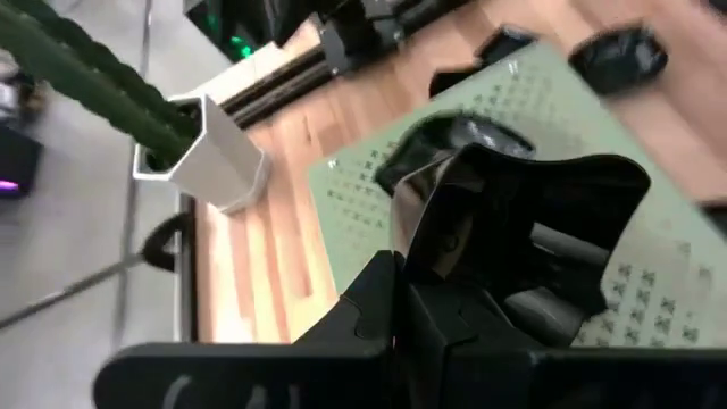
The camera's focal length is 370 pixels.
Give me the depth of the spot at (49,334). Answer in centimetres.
207.3 centimetres
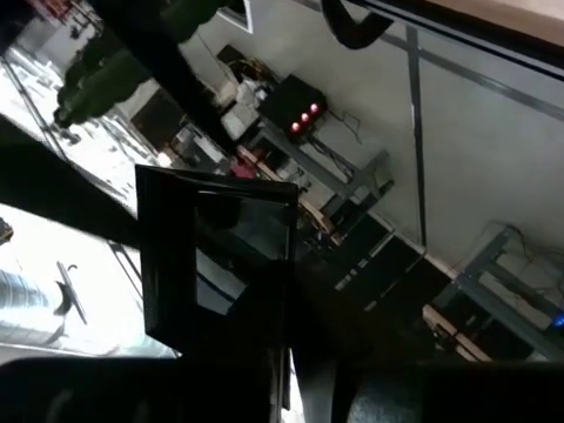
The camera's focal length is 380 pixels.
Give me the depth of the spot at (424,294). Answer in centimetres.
421.8 centimetres
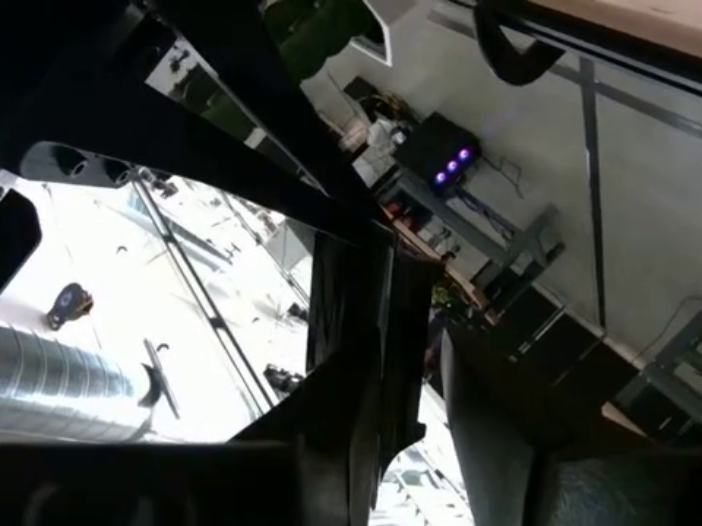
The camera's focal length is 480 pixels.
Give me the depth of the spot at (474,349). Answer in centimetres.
8.9 centimetres
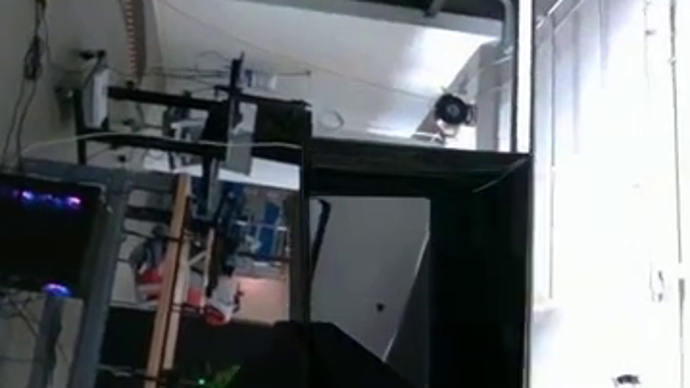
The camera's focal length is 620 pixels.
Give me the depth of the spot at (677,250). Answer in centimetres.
296.4 centimetres
